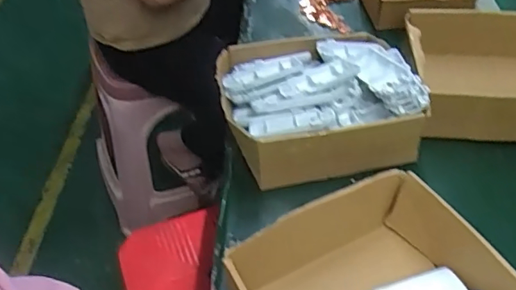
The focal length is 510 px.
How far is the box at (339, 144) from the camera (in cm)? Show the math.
Endpoints: (223, 111), (429, 111)
True size ≈ 25.2 cm
Apparent size = 429 − 223 = 206 px
Depth = focal length × true size ÷ apparent size = 510 × 25.2 ÷ 206 = 62.4 cm
